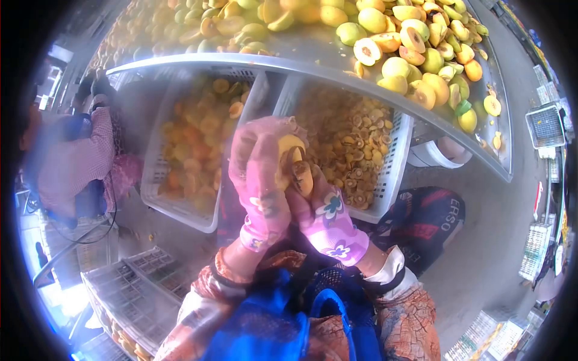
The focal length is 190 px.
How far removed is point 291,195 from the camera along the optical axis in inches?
8.31

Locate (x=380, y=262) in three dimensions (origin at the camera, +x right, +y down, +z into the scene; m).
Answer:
(0.121, 0.112, 0.232)

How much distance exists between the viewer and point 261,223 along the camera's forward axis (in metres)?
0.186

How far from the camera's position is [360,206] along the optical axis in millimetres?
536

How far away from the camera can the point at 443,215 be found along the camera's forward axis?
0.775ft

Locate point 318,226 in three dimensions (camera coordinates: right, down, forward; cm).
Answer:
(2.5, 4.8, 21.2)

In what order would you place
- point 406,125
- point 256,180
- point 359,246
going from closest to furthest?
1. point 256,180
2. point 359,246
3. point 406,125

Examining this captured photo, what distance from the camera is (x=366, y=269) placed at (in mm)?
229

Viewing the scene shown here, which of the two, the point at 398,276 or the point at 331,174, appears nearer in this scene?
the point at 398,276

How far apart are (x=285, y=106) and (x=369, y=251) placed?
1.359ft

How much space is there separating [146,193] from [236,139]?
0.623 m

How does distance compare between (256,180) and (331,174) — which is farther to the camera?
(331,174)

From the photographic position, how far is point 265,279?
316 millimetres

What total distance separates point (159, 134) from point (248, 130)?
2.009 feet

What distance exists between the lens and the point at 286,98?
465 millimetres

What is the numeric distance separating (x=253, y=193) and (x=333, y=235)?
0.111 m

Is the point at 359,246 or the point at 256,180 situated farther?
the point at 359,246

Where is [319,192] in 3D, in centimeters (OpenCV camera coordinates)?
(2.5, 0.8, 20.6)

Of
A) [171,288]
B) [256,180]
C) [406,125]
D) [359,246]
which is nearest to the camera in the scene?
[256,180]

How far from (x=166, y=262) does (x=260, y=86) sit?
3.008ft

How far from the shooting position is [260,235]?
198mm

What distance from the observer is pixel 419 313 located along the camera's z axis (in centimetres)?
18.4

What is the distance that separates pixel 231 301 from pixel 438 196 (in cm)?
39.6
